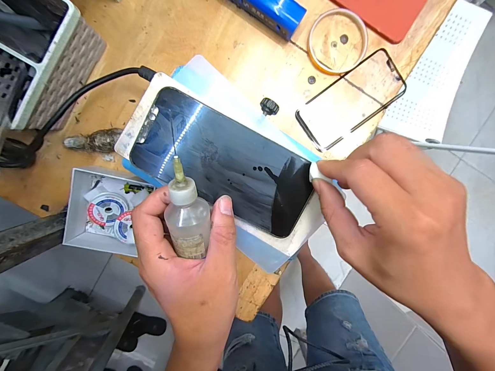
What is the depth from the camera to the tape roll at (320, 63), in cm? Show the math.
Edges: (337, 7), (337, 75)
Real span parallel to the image plane ≈ 9.4 cm
Apparent span = 75 − 7 = 68 px
Focal length ≈ 230 px
Depth = focal length × real span / apparent span = 230 × 9.4 / 68 = 31.8 cm
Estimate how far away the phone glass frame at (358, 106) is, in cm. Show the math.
Edges: (306, 134), (397, 68)
Real span parallel to the image plane ≈ 16.5 cm
Apparent span = √((397 − 306)² + (134 − 68)²) = 112 px
Depth = focal length × real span / apparent span = 230 × 16.5 / 112 = 33.9 cm
